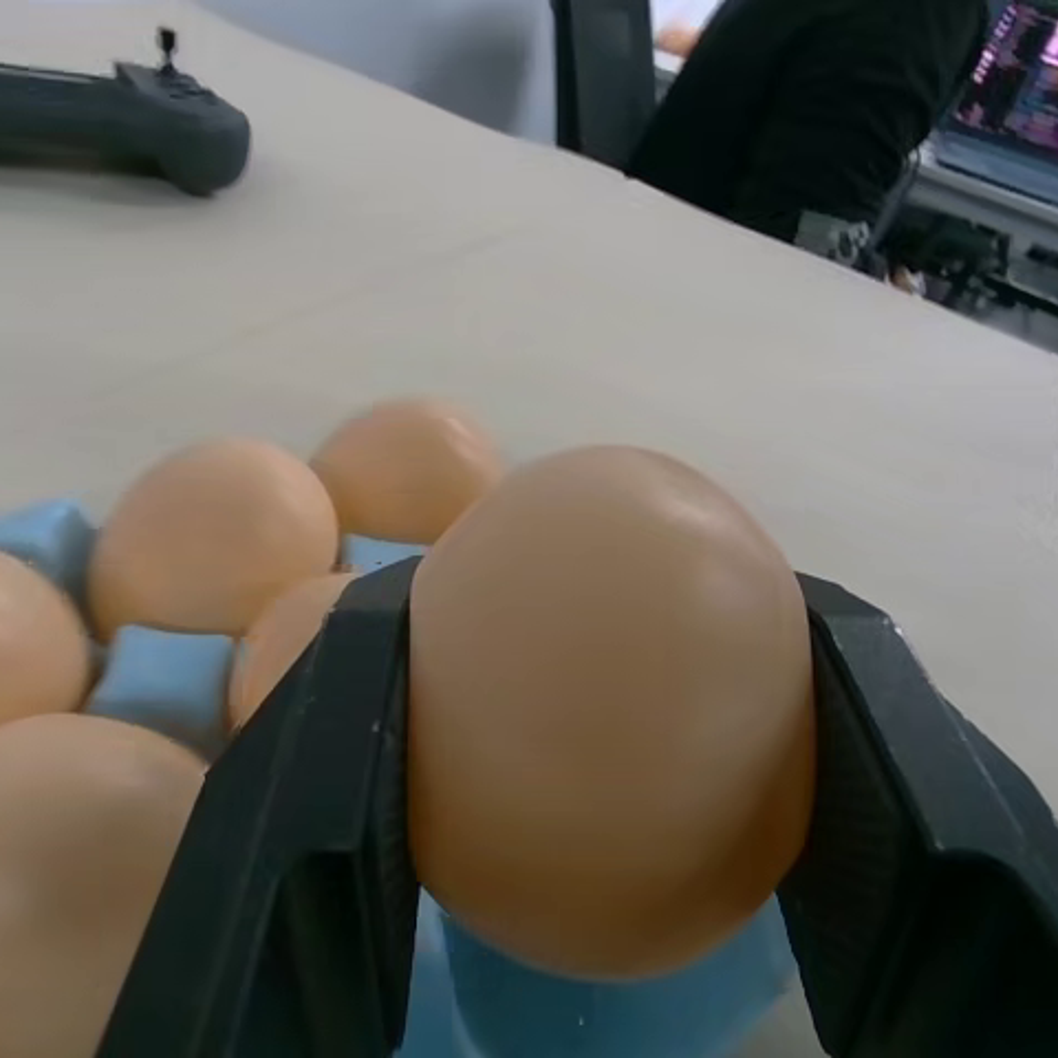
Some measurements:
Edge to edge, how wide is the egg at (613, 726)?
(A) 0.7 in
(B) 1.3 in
B
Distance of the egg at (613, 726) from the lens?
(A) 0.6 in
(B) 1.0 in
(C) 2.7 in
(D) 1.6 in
C
